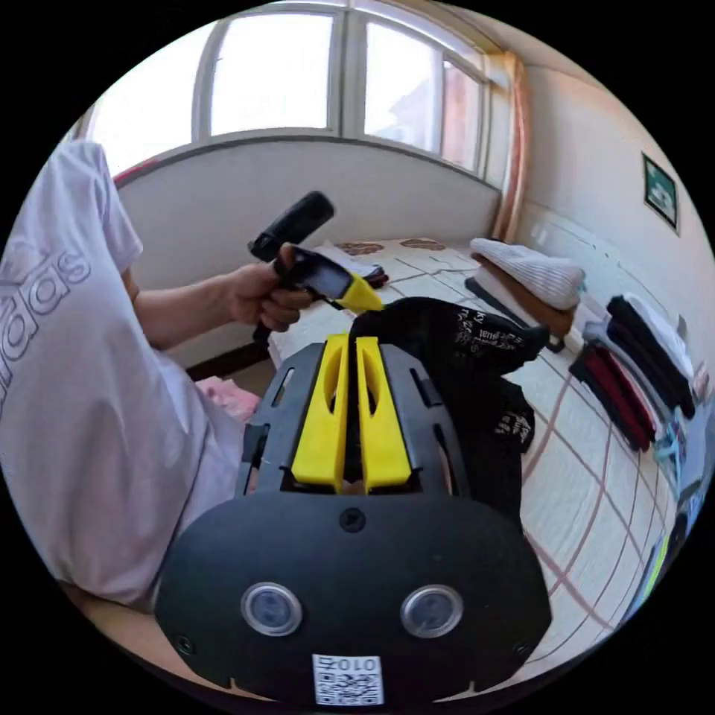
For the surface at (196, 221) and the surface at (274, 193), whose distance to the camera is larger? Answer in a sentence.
Of the surface at (196, 221) and the surface at (274, 193), the more distant from the viewpoint is the surface at (274, 193).
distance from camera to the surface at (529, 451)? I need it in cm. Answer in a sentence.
The surface at (529, 451) lies at roughly 23.8 centimeters from the camera.
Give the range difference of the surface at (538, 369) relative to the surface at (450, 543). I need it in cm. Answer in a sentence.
The distance from the camera to the surface at (538, 369) minus the distance to the surface at (450, 543) comes out to 32.5 centimeters.
